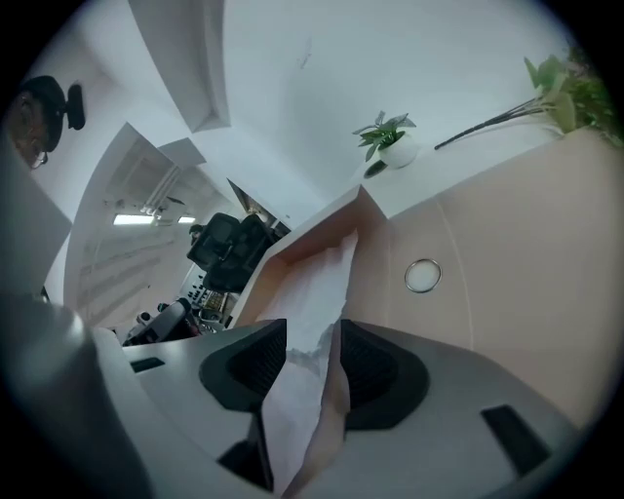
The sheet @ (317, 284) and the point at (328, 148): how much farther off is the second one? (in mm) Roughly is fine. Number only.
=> 251
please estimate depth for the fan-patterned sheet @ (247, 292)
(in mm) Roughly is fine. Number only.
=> No fan-patterned sheet in this image.
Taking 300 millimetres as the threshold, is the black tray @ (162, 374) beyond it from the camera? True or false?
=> Not visible.
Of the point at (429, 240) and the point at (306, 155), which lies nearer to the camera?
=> point at (429, 240)
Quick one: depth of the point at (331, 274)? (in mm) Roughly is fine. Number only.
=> 168
